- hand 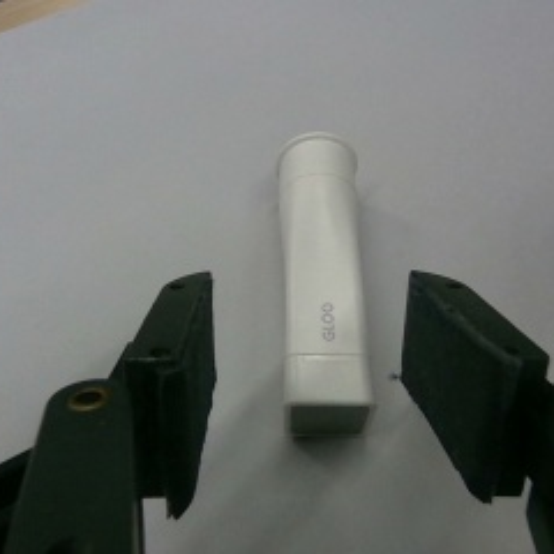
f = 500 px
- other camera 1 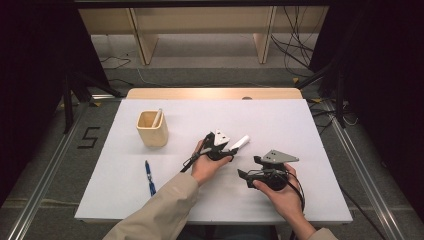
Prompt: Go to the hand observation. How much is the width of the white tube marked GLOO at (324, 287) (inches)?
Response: 0.8 inches

